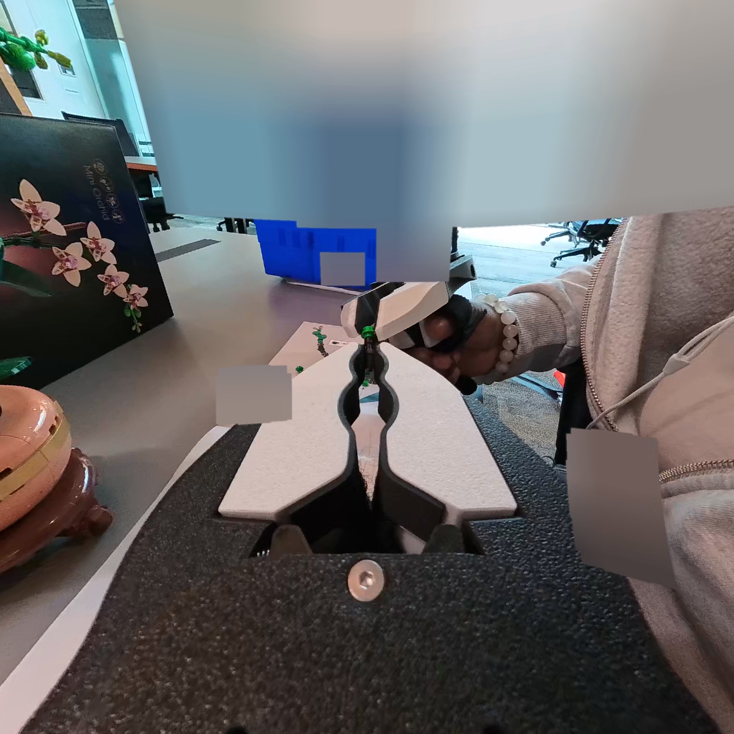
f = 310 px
How far away from the viewer does the thin black plastic rod @ [368, 353] sit?
(A) 6.7 cm
(B) 23.7 cm
(C) 12.6 cm
C
Estimate the distance between the camera and the open paper instruction booklet @ [314, 341].
(A) 35.8 cm
(B) 18.1 cm
A
So how far away from us is the small green plastic stud @ [368, 329] in this picture?
(A) 20.9 cm
(B) 14.0 cm
(C) 46.3 cm
(D) 31.1 cm
B
From where this photo was taken, how far away is point [2, 524]?
(A) 6.3 cm
(B) 3.0 cm
(C) 13.2 cm
C
Can you tell if point [497, 444] is closer to the camera than point [151, 356]?
(A) No
(B) Yes
B
Looking at this photo, is point [69, 209] farther from the camera than point [30, 645]?
(A) Yes
(B) No
A
